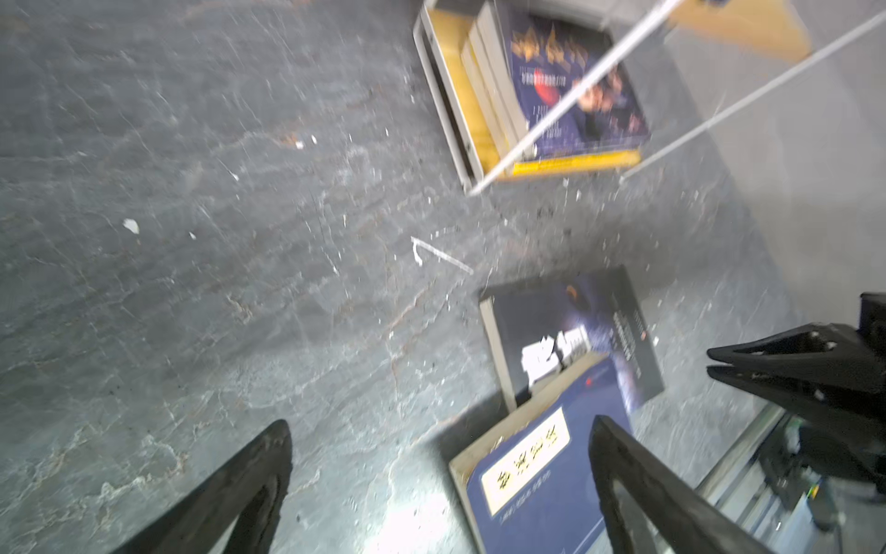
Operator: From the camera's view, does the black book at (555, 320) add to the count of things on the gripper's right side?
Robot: yes
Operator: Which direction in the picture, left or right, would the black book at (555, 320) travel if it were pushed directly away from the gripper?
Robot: right
